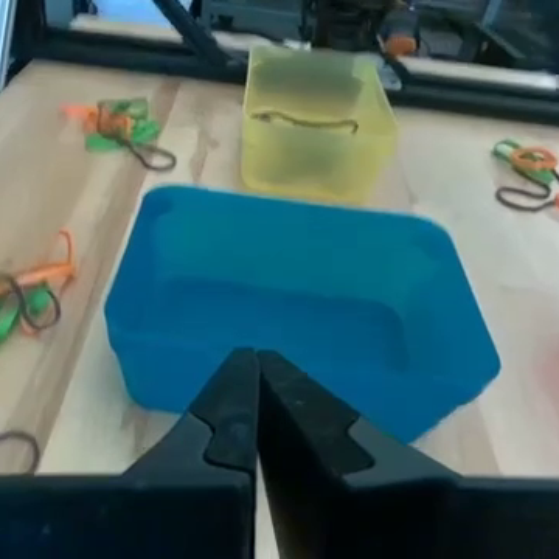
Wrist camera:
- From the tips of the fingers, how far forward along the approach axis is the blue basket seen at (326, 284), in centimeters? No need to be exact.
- Close to 23 centimeters.
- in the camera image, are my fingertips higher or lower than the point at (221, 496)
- In the camera image, the fingertips appear higher than the point at (221, 496).
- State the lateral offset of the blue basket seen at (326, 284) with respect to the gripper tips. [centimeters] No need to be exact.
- Close to 7 centimeters right.
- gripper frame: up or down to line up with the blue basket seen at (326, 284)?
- You'd move down.
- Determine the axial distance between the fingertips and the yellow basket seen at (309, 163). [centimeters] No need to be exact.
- Approximately 33 centimeters.
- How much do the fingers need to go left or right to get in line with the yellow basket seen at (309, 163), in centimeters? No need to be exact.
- 7 centimeters right.
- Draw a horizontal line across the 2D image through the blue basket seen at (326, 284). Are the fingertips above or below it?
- The fingertips appear below the blue basket seen at (326, 284) in the 2D image.
